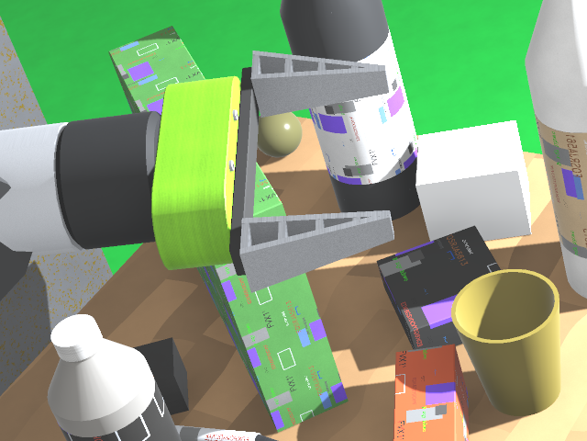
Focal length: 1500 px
Q1. Looking at this photo, what's the depth of the cup at column 516, row 361? Report lengths in m.
A1. 0.958

Q2. How far off is the ball at column 279, row 134 from whoever took this picture? Report lengths in m.
A2. 1.282

Q3. From where this photo was taken, how far away is the bottle at column 105, row 388? Report lengths in m.
A3. 0.947

Q4. Which is closest to the camera between point column 41, row 419 and point column 513, row 84?
A4. point column 41, row 419

Q5. Could you figure out which of point column 271, row 157 and point column 101, row 395 is farther away?
A5. point column 271, row 157

